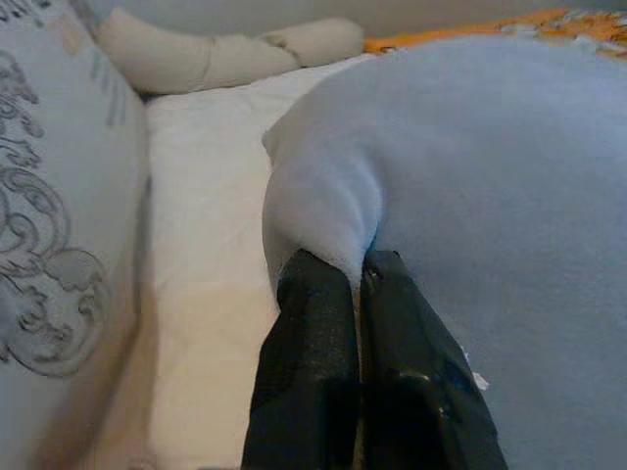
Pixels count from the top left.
What depth does the camera see the spot at column 359, row 120 at? Use inches. 4.9 in
In this picture, how far from the camera is the spot at column 502, row 78? Use inches. 5.7 in
Not the pixel distance, the real one: how far is the spot at column 502, row 78 from the spot at column 529, row 256? Use inches. 3.1 in
Give me the range from the camera to the spot at column 554, row 224. Use inches. 4.1 in
What's the camera-distance offset of the spot at column 210, row 396 beyond the spot at column 529, row 256? Use inches. 9.2 in
Which is nearest the camera out of the spot at column 335, row 305 and the spot at column 148, row 281? The spot at column 335, row 305
So how far is the spot at column 210, row 396 from the spot at column 554, row 224? Use inches. 12.1 in
